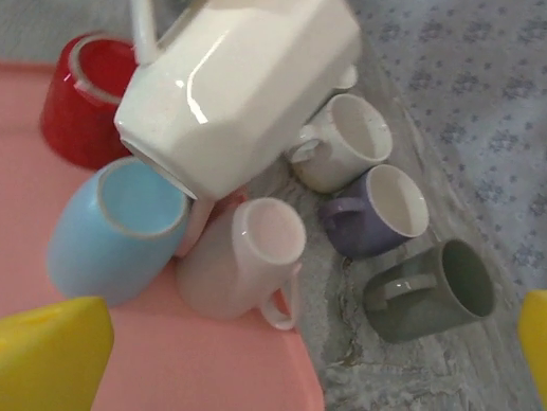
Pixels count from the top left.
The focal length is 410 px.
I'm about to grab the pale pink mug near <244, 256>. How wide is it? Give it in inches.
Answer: 3 in
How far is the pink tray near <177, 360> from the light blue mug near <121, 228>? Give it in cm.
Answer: 14 cm
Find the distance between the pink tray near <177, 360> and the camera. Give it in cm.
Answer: 31 cm
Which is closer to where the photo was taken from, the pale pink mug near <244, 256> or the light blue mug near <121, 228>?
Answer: the light blue mug
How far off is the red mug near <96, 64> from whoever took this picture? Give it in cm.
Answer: 31 cm
